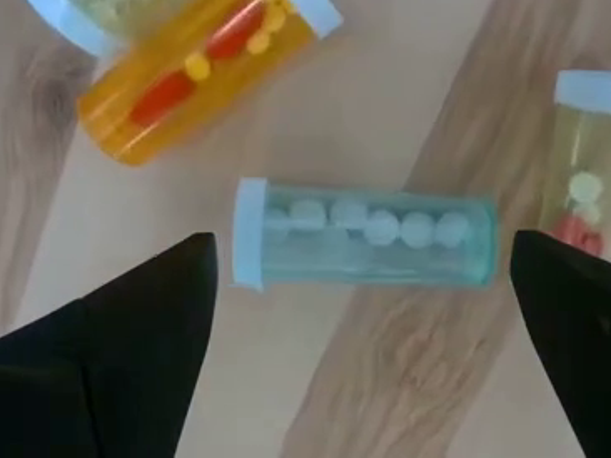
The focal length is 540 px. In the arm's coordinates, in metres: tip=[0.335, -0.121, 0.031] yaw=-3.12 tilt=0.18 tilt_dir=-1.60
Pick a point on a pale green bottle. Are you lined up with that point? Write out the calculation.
Pale green bottle: pixel (364, 236)
Where the gripper would land: (362, 224)
Gap right in the image: about 0.001 m
Gap up in the image: about -0.003 m
Image right, in the arm's axes = (cos(yaw), sin(yaw)) = (cos(-3.12), sin(-3.12)) = (-1.000, -0.022)
Image up, in the arm's axes = (-sin(yaw), cos(yaw)) = (0.022, -1.000)
Move = gap right * image right + gap up * image up = 0.001 * (-1.000, -0.022) + (-0.003) * (0.022, -1.000) = (-0.001, 0.003) m
New position = tip + move = (0.335, -0.121) + (-0.001, 0.003) = (0.334, -0.118) m
Length of the move = sqrt((-0.001)^2 + 0.003^2) = 0.003 m
Lined up (within 0.02 m)? 0.003 < 0.02, so yes
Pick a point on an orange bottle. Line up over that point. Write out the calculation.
Orange bottle: pixel (207, 54)
Where the gripper would land: (362, 224)
Gap right in the image: about -0.036 m
Gap up in the image: about 0.041 m
Image right, in the arm's axes = (cos(yaw), sin(yaw)) = (cos(-3.12), sin(-3.12)) = (-1.000, -0.022)
Image up, in the arm's axes = (-sin(yaw), cos(yaw)) = (0.022, -1.000)
Move = gap right * image right + gap up * image up = -0.036 * (-1.000, -0.022) + 0.041 * (0.022, -1.000) = (0.037, -0.040) m
New position = tip + move = (0.335, -0.121) + (0.037, -0.040) = (0.372, -0.161) m
Length of the move = sqrt(0.037^2 + (-0.040)^2) = 0.054 m
Lined up already (within 0.02 m)? 0.054 >= 0.02, so no
